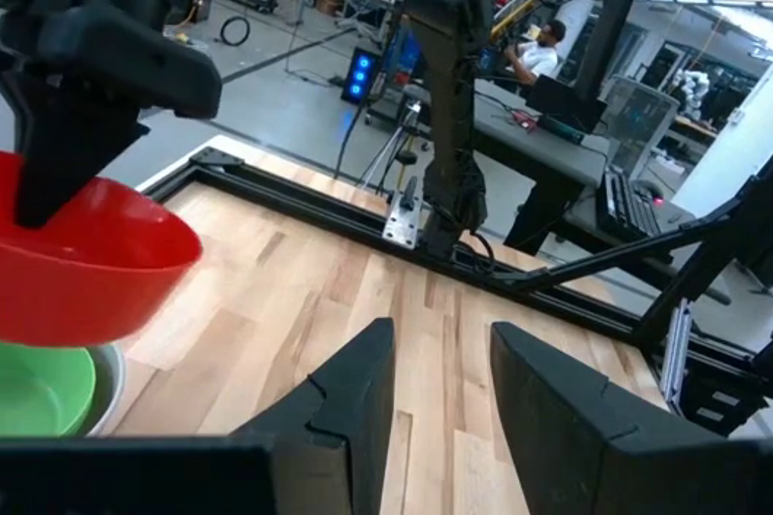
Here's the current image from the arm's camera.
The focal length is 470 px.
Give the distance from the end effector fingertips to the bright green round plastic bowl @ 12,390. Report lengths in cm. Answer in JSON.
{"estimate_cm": 35.5}
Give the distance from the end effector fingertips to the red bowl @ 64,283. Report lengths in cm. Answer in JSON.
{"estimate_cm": 13.9}
